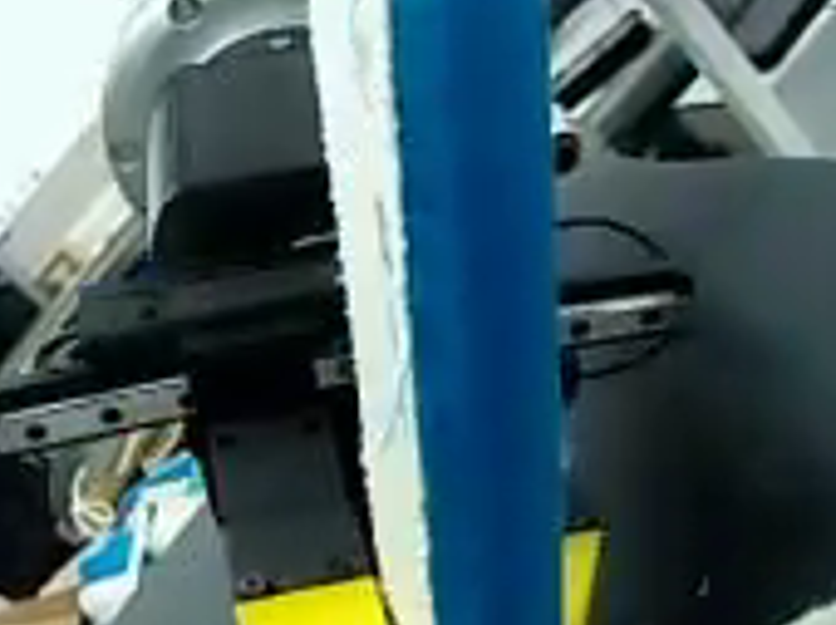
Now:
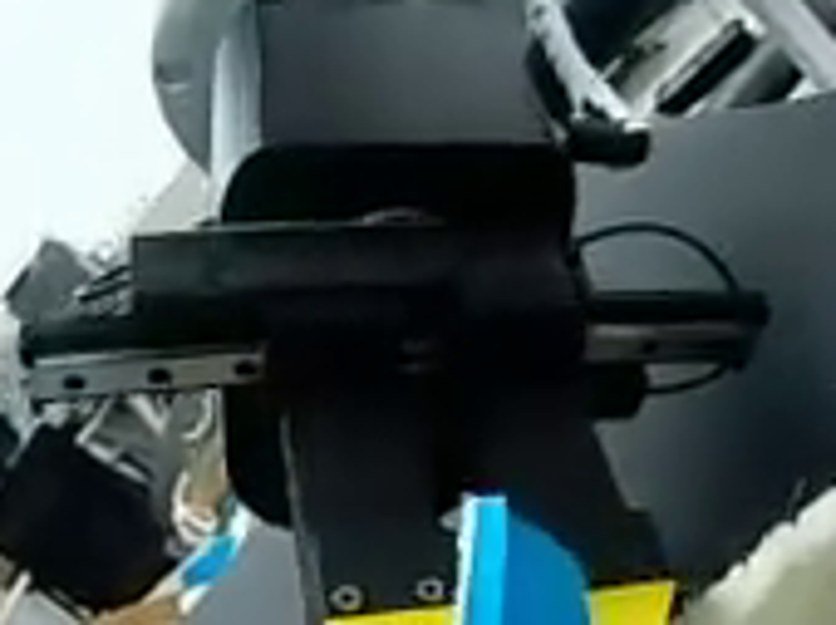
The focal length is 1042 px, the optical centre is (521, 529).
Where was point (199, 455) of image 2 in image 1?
[98, 447]
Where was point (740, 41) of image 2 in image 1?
[637, 31]
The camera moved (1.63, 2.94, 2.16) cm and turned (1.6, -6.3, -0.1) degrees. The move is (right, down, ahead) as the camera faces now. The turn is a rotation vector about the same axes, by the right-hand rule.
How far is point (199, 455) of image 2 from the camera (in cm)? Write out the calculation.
Match in image 1: (98, 447)
Lens distortion: too large to triangulate
Depth ≈ 146.5 cm
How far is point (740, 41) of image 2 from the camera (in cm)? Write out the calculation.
Match in image 1: (637, 31)
Lens distortion: too large to triangulate
Depth ≈ 200.4 cm
